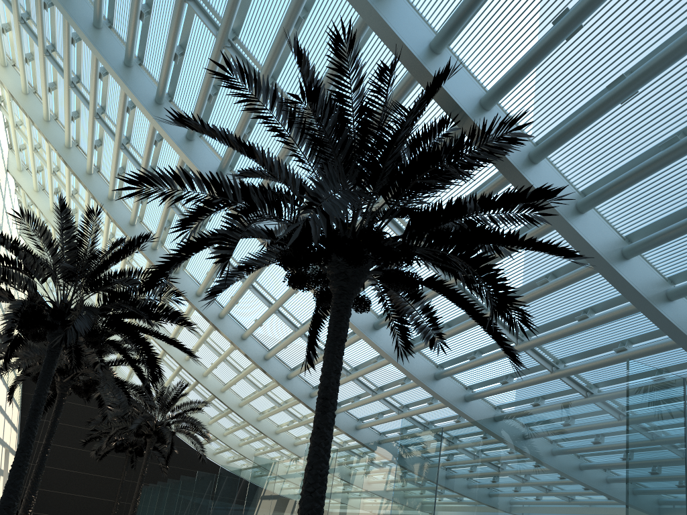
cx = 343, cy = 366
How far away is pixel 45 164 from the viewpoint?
20167 millimetres

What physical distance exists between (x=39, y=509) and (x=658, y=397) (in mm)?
34126

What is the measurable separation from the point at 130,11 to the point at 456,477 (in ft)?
34.7

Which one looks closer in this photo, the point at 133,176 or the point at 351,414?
the point at 133,176

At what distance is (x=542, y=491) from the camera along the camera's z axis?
4.78 metres

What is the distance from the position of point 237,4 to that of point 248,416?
1719 cm

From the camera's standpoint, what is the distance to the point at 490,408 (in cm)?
1431

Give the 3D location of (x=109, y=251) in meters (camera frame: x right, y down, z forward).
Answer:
(-4.23, -2.07, 10.58)

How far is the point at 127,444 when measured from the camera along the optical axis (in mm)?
31031

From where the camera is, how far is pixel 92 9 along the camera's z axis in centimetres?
1221

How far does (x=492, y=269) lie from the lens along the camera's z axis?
5.91 m

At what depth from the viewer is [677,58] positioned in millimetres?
6011

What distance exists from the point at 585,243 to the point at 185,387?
18721mm

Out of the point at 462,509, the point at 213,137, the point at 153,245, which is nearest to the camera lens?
the point at 462,509

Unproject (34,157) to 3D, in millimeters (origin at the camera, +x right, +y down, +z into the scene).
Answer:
(-10799, -7311, 20445)

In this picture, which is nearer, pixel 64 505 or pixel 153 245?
pixel 153 245

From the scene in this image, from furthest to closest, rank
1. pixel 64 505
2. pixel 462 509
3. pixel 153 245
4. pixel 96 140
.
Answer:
pixel 64 505 → pixel 153 245 → pixel 96 140 → pixel 462 509

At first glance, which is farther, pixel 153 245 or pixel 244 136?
pixel 153 245

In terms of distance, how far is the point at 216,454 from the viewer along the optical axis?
34864mm

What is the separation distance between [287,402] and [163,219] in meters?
8.42

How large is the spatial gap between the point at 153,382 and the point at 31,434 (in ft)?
7.32

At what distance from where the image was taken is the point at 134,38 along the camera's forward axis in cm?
1153

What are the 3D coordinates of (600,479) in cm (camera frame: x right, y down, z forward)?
(188, 83, 428)
